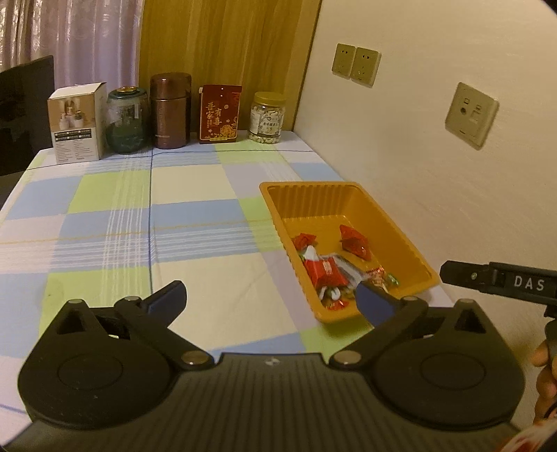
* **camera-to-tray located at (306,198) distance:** 48cm
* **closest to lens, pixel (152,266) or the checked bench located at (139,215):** pixel (152,266)
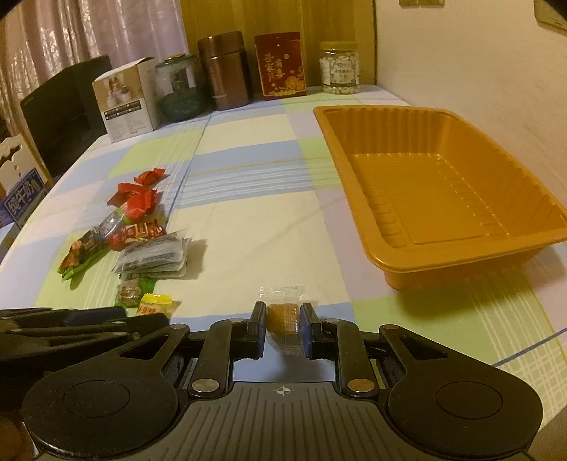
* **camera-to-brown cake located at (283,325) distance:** 13cm
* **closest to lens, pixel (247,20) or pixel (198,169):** pixel (198,169)
